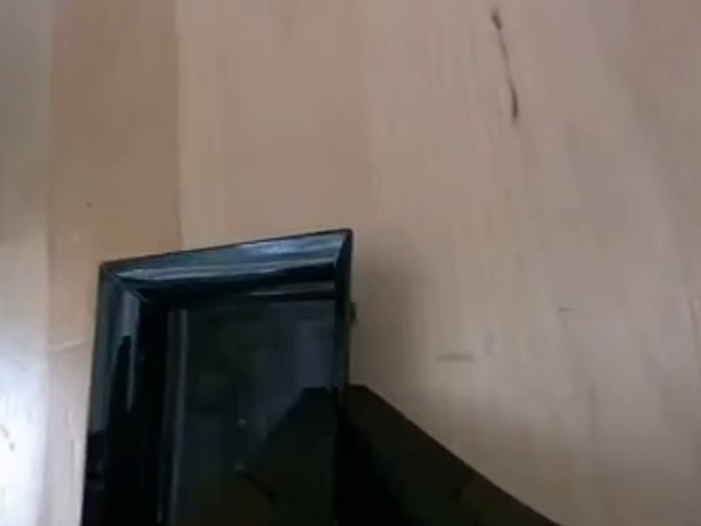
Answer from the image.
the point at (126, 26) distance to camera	0.171 meters
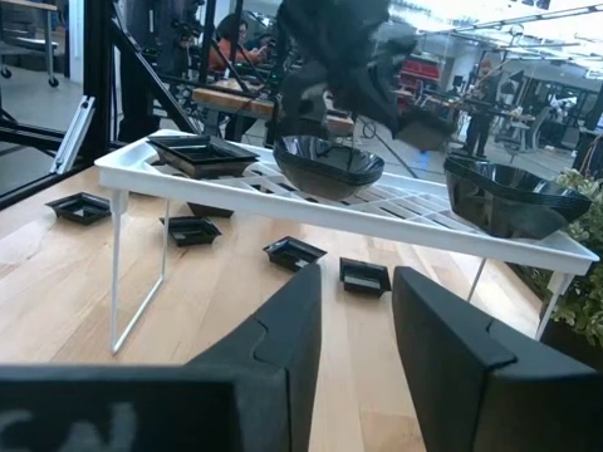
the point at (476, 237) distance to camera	0.266 meters
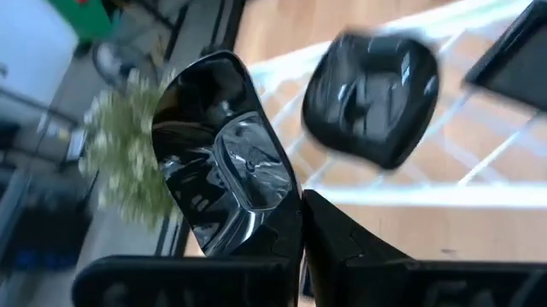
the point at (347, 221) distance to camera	0.078 meters
